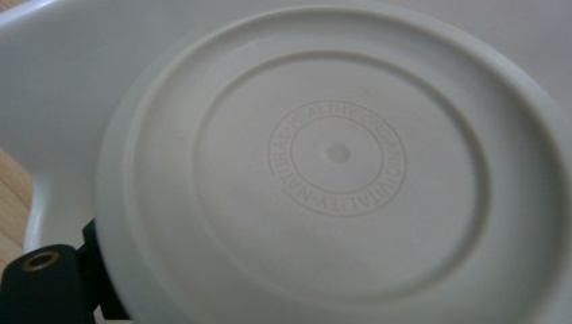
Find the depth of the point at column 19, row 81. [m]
0.063 meters

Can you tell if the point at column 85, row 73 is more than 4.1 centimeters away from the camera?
Yes

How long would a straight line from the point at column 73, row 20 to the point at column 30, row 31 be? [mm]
9 millimeters

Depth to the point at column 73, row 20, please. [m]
0.067 meters

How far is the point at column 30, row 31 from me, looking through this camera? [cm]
6.1 centimeters

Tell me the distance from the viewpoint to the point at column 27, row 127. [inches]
2.7 inches

